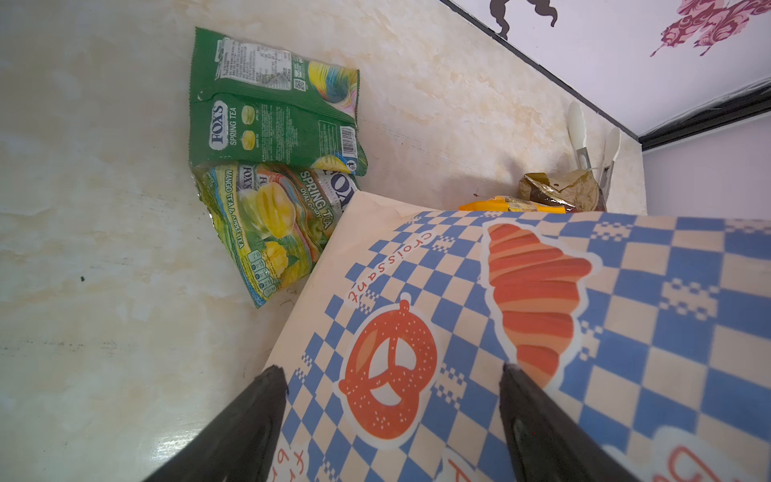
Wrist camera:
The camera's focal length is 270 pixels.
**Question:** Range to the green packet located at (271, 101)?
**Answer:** About 26.8cm.

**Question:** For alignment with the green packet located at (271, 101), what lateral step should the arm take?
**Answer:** Left 11.4cm.

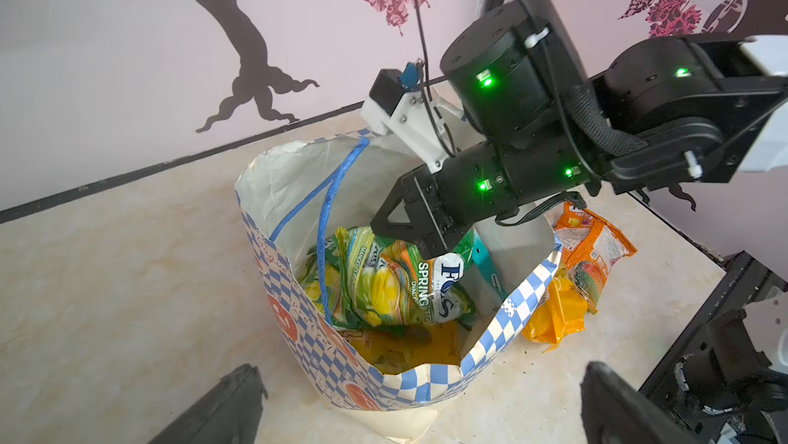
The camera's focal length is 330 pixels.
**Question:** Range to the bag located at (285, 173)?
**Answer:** About 31.7cm.

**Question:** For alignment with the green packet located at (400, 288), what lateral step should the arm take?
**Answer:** Left 1.5cm.

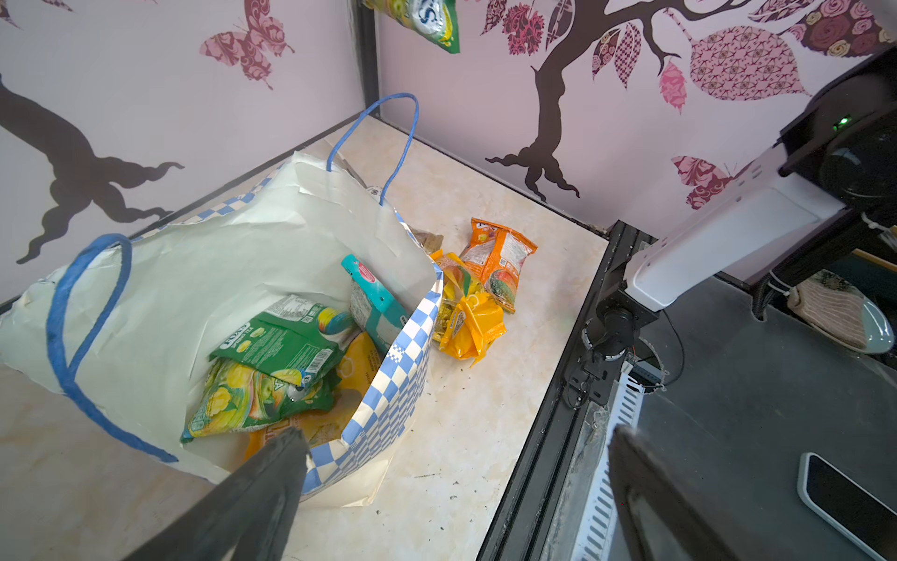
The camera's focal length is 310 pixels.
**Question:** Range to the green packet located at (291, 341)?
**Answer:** About 41.9cm.

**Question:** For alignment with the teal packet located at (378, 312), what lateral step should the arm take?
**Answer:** Left 8.7cm.

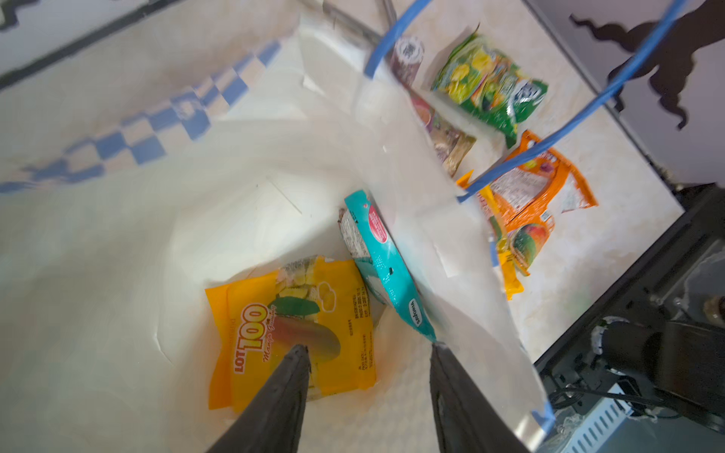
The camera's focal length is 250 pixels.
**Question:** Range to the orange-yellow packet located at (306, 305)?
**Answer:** About 29.4cm.

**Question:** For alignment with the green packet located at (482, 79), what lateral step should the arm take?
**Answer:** Right 16.8cm.

